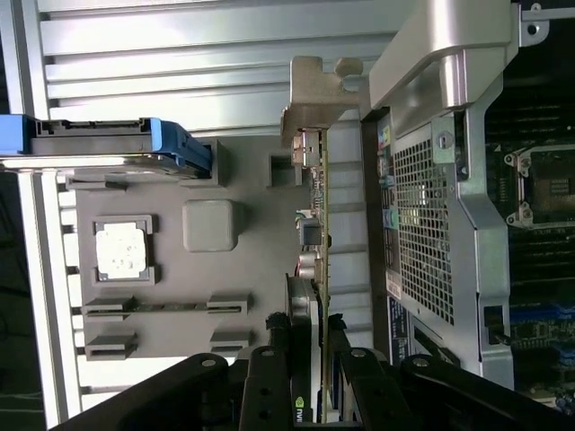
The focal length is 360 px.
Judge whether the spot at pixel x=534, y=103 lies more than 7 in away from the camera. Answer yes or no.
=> yes
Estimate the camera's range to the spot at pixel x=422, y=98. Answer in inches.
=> It's roughly 10 in from the lens.
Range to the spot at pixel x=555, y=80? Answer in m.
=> That's 0.31 m.
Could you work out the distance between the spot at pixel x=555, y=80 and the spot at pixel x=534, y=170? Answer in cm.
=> I get 8 cm.
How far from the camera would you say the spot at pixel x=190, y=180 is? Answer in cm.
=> 29 cm.
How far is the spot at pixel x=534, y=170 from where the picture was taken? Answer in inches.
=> I'd say 13 in.
